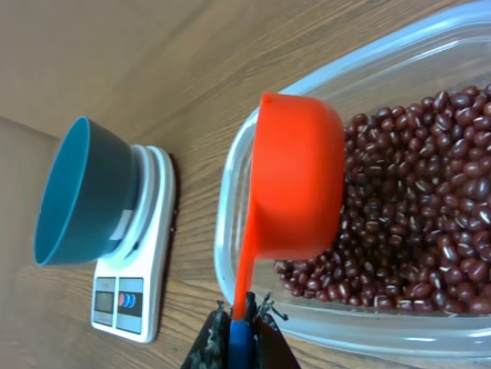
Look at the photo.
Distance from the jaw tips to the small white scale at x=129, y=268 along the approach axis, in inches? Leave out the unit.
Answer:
9.9
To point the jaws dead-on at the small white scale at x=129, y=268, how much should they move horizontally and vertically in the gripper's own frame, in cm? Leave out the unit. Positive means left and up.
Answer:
(13.5, -16.1)
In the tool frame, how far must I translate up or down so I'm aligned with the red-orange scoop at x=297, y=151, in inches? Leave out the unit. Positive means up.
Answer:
1.5
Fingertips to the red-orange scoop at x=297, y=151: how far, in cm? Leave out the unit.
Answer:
5.3
